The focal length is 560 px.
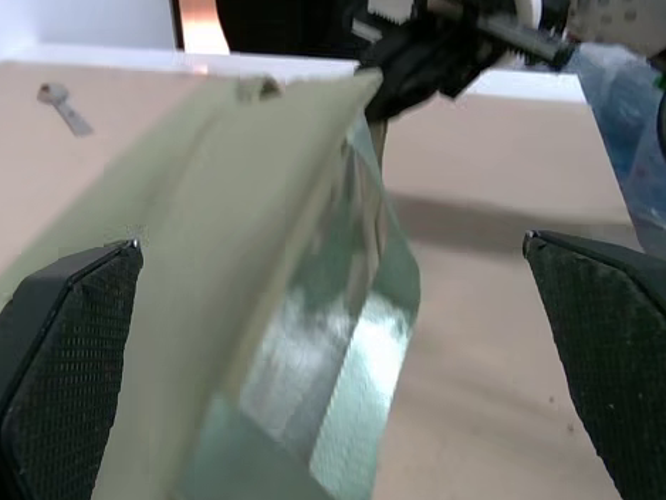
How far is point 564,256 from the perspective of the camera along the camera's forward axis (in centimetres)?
9.1

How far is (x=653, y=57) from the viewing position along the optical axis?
33.1 cm

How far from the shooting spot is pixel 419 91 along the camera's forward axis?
27.4 cm

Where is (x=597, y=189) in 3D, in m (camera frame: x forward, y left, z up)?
(0.475, -0.218, 0.050)

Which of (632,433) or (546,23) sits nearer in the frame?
(632,433)

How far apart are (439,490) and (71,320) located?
8.72 inches

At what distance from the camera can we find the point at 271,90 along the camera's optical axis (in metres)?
0.235

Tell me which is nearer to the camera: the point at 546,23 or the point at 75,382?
the point at 75,382

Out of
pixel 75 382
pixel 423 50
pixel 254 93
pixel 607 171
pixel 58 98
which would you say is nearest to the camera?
pixel 75 382

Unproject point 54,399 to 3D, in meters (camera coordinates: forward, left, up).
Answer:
(0.065, 0.033, -0.018)

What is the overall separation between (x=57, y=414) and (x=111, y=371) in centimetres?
2.0

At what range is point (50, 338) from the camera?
6.5 cm

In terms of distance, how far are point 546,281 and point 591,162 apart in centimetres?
46.5

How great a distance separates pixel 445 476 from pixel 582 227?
9.63 inches

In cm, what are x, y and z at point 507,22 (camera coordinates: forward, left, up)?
(26.9, -8.4, 11.0)

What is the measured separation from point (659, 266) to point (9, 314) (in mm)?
87

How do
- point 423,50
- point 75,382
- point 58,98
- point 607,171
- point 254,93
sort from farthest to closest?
point 58,98 > point 607,171 > point 423,50 > point 254,93 > point 75,382

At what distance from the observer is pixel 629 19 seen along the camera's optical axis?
31.6 cm

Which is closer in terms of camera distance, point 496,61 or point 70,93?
point 496,61

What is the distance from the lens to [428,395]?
0.295m

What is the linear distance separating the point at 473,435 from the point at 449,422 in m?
0.012

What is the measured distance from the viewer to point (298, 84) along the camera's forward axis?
229mm

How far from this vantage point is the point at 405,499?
0.814 ft
